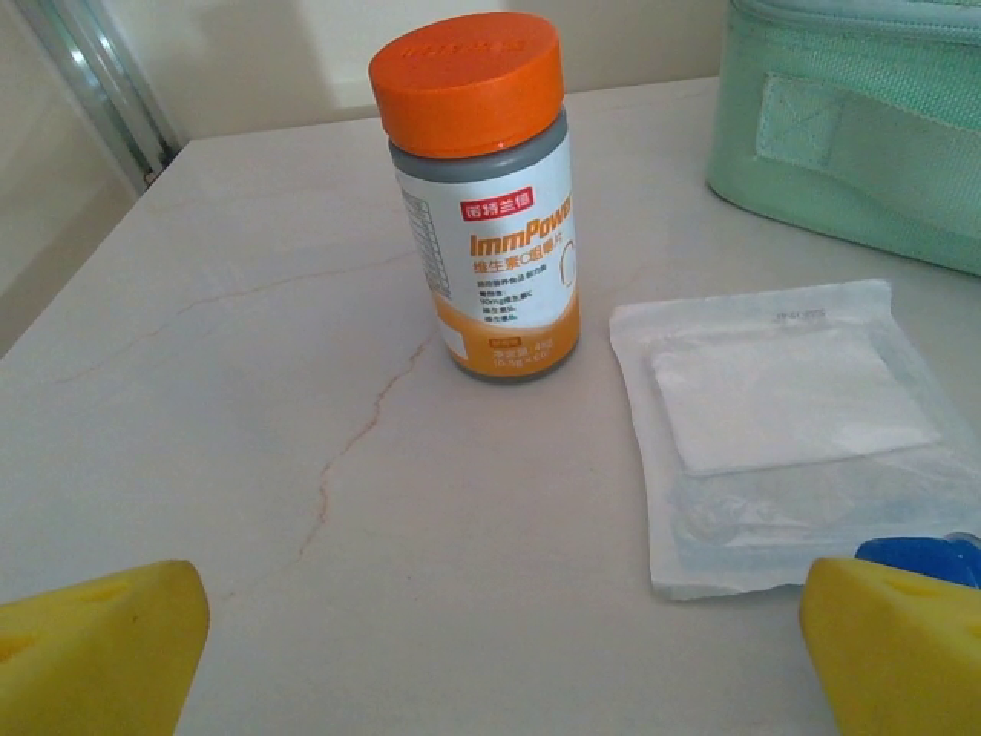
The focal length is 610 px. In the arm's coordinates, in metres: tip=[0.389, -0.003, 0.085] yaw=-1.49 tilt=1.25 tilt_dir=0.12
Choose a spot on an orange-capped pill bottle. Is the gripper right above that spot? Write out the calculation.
Orange-capped pill bottle: at (483, 200)
Going straight down, the gripper lands at: (539, 724)
Offset right in the image ≈ -0.003 m
Offset up in the image ≈ 0.105 m
Image right, in the arm's axes = (cos(yaw), sin(yaw)) = (cos(-1.49), sin(-1.49)) = (0.081, -0.997)
Image up, in the arm's axes = (-sin(yaw), cos(yaw)) = (0.997, 0.081)
Move = offset right × image right + offset up × image up = -0.003 × (0.081, -0.997) + 0.105 × (0.997, 0.081) = (0.104, 0.011) m
Target = tip + move = (0.389, -0.003) + (0.104, 0.011) = (0.493, 0.008) m
Distance to move = √(0.104² + 0.011²) = 0.105 m
Lined up (within 0.02 m)? 0.105 ≥ 0.02, so no
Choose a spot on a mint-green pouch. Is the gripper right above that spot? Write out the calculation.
Mint-green pouch: at (859, 123)
Going straight down, the gripper lands at: (539, 724)
Offset right in the image ≈ 0.125 m
Offset up in the image ≈ 0.165 m
Image right, in the arm's axes = (cos(yaw), sin(yaw)) = (cos(-1.49), sin(-1.49)) = (0.081, -0.997)
Image up, in the arm's axes = (-sin(yaw), cos(yaw)) = (0.997, 0.081)
Move = offset right × image right + offset up × image up = 0.125 × (0.081, -0.997) + 0.165 × (0.997, 0.081) = (0.175, -0.111) m
Target = tip + move = (0.389, -0.003) + (0.175, -0.111) = (0.564, -0.114) m
Distance to move = √(0.175² + (-0.111)²) = 0.207 m
Lined up (within 0.02 m)? 0.207 ≥ 0.02, so no
